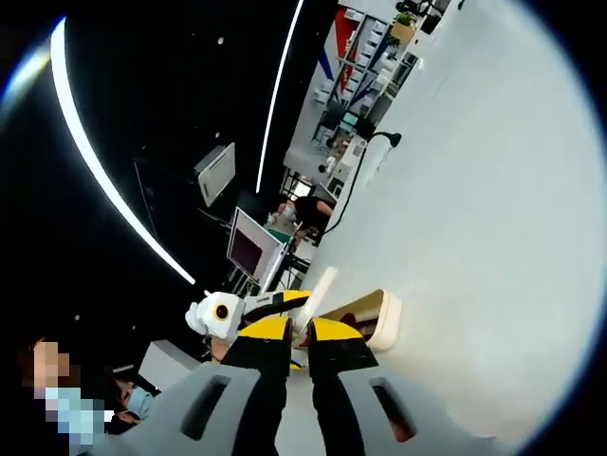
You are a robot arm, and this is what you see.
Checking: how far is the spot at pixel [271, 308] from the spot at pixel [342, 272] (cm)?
14 cm
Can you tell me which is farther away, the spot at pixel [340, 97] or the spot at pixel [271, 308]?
the spot at pixel [340, 97]
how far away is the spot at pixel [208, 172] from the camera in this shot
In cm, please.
282 cm
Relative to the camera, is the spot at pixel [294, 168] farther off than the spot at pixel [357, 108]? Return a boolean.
true
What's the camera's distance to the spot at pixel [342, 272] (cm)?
34 cm
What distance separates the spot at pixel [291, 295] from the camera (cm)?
29 cm
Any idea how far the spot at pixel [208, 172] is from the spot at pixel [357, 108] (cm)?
393 cm
